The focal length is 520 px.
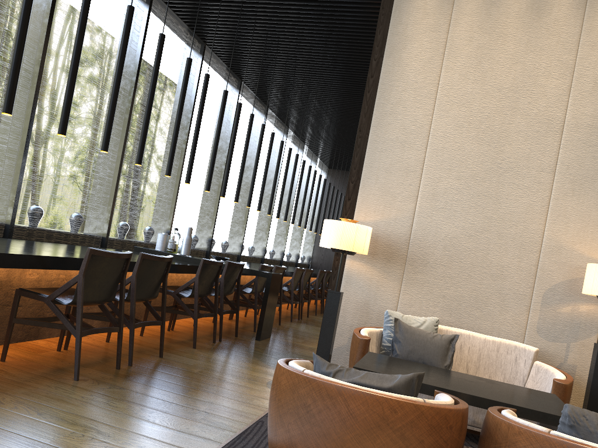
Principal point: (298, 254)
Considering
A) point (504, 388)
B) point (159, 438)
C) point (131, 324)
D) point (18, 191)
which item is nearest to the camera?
point (159, 438)

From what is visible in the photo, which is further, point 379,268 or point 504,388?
point 379,268

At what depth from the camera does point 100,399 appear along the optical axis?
2.94 metres

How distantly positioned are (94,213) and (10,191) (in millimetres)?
1514

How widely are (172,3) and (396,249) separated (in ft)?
15.8

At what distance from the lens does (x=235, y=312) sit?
223 inches

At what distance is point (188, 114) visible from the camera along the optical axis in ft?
26.0

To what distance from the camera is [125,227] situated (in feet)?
22.8

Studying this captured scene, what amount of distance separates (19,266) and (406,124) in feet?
9.85

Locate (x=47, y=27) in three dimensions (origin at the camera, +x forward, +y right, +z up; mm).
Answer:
(5048, -2455, 2218)

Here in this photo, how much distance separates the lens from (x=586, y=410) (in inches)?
66.6

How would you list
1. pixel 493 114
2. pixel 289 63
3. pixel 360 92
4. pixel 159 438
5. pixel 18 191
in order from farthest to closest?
pixel 360 92 > pixel 289 63 > pixel 18 191 > pixel 493 114 > pixel 159 438

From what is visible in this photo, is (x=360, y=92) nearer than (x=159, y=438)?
No

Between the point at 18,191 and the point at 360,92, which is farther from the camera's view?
the point at 360,92

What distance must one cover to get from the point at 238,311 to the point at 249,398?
7.37 ft

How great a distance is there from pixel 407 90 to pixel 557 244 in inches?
65.8

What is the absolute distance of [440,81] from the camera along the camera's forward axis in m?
4.13

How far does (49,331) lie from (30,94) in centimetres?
246

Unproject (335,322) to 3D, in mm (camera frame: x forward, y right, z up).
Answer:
(3901, 275, -516)

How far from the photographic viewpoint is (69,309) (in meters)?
3.78

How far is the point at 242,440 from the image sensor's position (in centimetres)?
272

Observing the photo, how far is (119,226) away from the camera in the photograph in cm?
699

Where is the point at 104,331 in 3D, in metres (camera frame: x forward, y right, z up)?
(3.50, -1.32, -0.52)
